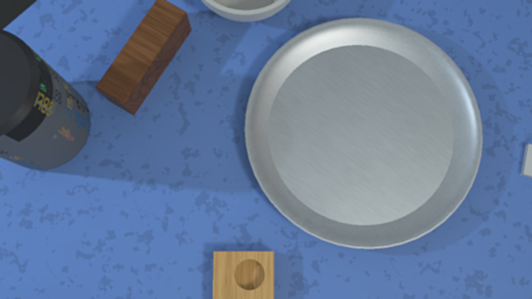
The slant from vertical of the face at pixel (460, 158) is 65°.
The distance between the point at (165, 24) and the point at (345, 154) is 17 centimetres.
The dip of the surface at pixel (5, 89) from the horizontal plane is 0°.
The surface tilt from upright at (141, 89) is 0°.
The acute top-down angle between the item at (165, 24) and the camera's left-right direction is 59°.
